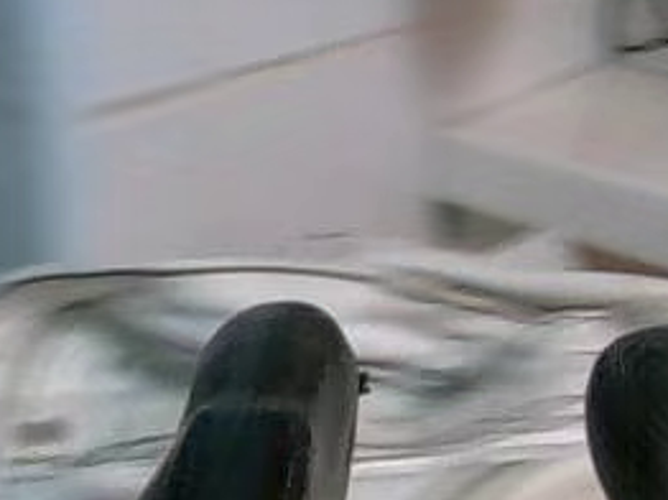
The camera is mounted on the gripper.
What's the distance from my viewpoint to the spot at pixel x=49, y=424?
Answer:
26.6 cm from the camera.
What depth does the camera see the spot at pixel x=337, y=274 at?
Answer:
Somewhere near 29.6 cm.
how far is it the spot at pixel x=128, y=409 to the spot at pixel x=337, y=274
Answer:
Around 7.1 cm.
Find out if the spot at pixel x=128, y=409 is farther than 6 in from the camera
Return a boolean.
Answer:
True
